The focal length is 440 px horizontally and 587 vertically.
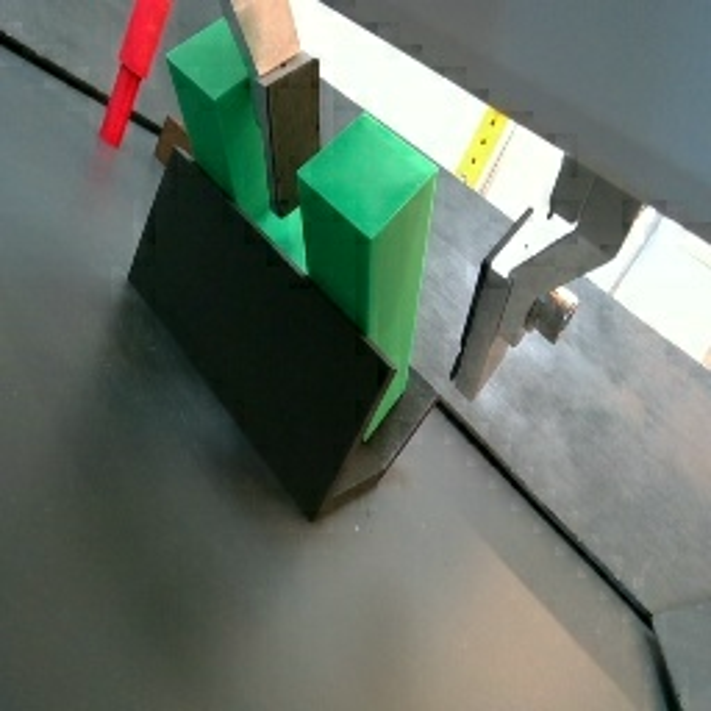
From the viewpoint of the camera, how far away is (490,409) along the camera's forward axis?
0.358 meters

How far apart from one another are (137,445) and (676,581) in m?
0.355

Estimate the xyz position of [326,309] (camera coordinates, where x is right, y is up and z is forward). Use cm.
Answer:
(-0.7, 1.2, 14.5)

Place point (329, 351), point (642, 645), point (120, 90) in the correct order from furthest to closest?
point (120, 90), point (642, 645), point (329, 351)

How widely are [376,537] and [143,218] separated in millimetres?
199

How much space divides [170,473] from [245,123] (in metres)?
0.095

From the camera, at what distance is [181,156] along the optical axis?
177 mm

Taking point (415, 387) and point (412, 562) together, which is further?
point (415, 387)

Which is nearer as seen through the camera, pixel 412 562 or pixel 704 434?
pixel 412 562

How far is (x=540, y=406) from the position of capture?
36.1cm

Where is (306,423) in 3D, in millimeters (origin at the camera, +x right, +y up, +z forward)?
(-14, -17, 149)

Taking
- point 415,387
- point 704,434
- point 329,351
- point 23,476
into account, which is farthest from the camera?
point 704,434

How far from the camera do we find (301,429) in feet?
0.490

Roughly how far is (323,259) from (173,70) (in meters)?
0.078

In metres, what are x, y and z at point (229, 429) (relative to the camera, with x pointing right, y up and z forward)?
(-0.043, -0.019, 0.157)

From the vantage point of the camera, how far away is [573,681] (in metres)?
0.177

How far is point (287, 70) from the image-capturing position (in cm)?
13.7

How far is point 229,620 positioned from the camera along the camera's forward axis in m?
0.101

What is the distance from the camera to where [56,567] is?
0.280ft

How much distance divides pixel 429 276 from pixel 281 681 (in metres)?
0.357

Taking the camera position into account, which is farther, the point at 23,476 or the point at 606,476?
the point at 606,476

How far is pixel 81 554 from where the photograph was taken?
0.091 meters

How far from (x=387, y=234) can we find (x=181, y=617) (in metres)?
0.087
